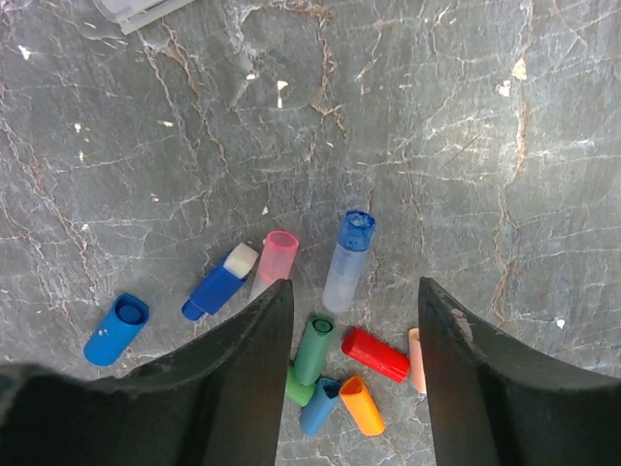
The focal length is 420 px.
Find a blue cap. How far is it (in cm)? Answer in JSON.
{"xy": [121, 325], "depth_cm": 17.2}
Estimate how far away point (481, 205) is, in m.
0.159
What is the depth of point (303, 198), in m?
0.159
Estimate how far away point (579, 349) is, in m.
0.192
